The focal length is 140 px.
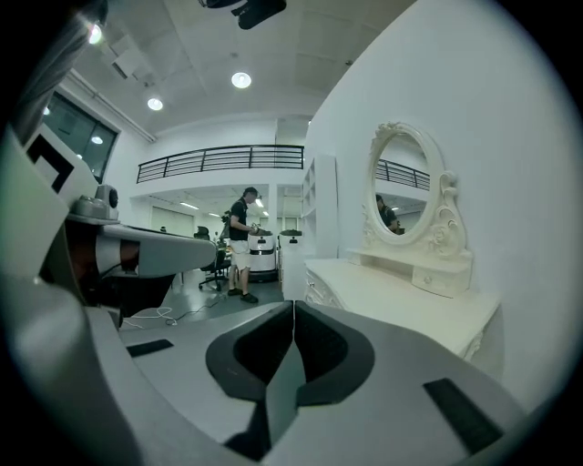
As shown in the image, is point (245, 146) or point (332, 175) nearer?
point (332, 175)

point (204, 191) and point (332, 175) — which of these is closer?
point (332, 175)

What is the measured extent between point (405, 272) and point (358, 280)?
0.762ft

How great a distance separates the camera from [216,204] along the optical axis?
184.76 inches

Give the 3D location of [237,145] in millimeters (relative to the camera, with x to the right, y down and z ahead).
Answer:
(-1698, -2782, 3628)

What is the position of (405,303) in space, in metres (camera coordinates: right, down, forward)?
(0.309, 0.186, 0.292)

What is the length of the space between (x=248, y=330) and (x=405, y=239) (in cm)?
75.9

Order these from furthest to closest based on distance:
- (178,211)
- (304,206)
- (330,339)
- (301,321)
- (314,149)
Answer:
(178,211)
(314,149)
(304,206)
(301,321)
(330,339)

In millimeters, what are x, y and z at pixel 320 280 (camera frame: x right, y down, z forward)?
(141, 231, 680)

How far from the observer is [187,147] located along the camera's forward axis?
343.2 cm

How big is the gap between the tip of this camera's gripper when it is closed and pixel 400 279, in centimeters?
59.9

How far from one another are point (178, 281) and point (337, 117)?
4202mm

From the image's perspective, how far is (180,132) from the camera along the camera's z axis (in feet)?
11.095

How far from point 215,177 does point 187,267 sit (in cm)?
446.5

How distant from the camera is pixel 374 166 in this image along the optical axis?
80.2 cm

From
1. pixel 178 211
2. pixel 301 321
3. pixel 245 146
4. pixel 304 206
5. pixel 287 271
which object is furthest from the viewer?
pixel 178 211

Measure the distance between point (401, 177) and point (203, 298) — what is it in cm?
285.5

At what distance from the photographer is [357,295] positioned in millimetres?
391

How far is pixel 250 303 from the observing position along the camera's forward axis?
1.994 m

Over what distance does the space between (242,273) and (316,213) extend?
5.019ft

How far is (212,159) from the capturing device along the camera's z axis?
139.56 inches

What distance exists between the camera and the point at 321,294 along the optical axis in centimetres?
66.8

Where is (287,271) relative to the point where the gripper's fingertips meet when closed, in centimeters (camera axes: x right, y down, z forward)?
(-4.9, 32.7, 131.8)

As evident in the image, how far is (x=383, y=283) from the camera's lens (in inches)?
18.30

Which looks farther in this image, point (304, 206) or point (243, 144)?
point (243, 144)

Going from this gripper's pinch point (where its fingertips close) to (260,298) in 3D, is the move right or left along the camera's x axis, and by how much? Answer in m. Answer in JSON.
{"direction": "left", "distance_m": 0.528}

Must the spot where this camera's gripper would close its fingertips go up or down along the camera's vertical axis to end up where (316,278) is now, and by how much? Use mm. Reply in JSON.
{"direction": "down", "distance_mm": 181}
